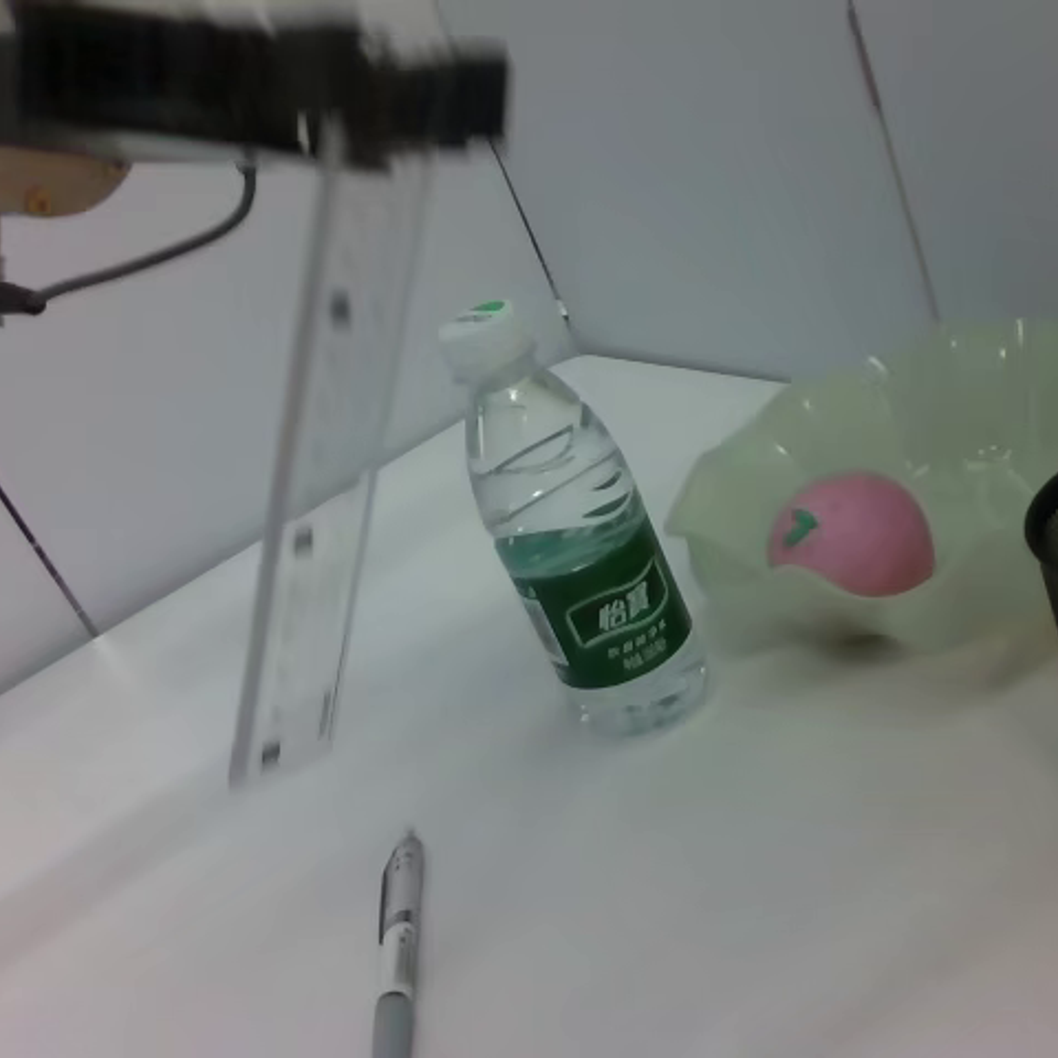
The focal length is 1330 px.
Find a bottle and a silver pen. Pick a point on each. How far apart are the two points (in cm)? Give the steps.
Bottle: pixel (552, 483), depth ≈ 49.2 cm
Silver pen: pixel (400, 902), depth ≈ 48.5 cm
Difference across the image ≈ 16.1 cm
Depth difference = 49.2 − 48.5 = 0.7 cm
Total distance = √(difference across the image² + depth difference²) = √(16.1² + 0.7²) = 16.1 cm
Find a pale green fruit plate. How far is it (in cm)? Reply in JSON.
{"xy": [984, 408], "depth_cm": 60.8}
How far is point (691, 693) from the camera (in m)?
0.537
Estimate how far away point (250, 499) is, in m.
0.923
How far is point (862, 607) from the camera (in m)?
0.472
